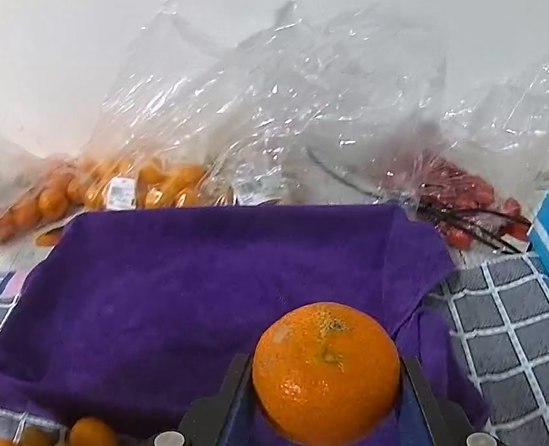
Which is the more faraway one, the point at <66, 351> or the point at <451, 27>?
point at <451, 27>
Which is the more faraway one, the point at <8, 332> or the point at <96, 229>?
point at <96, 229>
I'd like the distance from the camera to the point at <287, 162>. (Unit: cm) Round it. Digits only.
36
